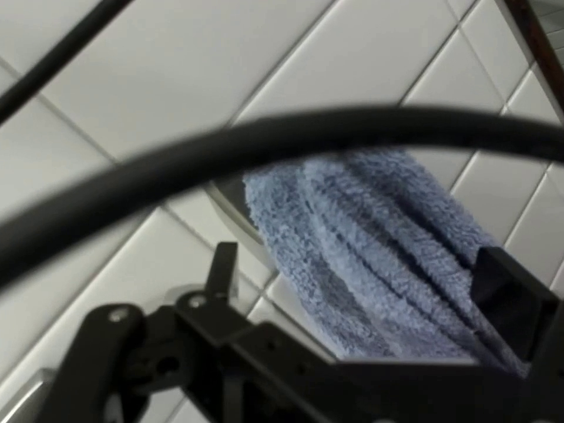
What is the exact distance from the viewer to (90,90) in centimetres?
19.9

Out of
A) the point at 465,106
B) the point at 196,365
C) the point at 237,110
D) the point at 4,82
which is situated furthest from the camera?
the point at 465,106

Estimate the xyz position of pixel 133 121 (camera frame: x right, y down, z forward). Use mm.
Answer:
(-73, -44, 211)

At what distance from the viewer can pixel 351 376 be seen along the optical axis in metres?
0.080

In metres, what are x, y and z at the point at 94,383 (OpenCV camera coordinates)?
(-0.036, 0.033, 0.083)

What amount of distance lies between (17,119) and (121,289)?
9.3 cm

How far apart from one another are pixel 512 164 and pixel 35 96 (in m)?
0.343

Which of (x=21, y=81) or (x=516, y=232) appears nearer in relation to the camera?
(x=21, y=81)

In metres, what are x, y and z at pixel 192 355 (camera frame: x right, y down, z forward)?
(-0.023, 0.037, 0.112)

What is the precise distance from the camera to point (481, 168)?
1.114ft

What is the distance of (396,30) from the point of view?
290mm

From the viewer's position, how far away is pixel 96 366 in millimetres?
87

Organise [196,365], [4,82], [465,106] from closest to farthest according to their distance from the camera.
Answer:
[196,365]
[4,82]
[465,106]

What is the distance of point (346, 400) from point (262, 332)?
0.085ft

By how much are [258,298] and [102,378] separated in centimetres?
17.4

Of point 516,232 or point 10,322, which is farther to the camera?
point 516,232

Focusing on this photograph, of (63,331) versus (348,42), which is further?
(348,42)

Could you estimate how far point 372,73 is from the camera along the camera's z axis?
0.279 m

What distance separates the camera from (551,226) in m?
0.387

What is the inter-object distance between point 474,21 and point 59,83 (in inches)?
11.53

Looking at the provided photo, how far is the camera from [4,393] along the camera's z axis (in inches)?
7.72

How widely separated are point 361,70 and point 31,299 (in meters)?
0.226

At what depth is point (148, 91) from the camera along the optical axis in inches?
8.43
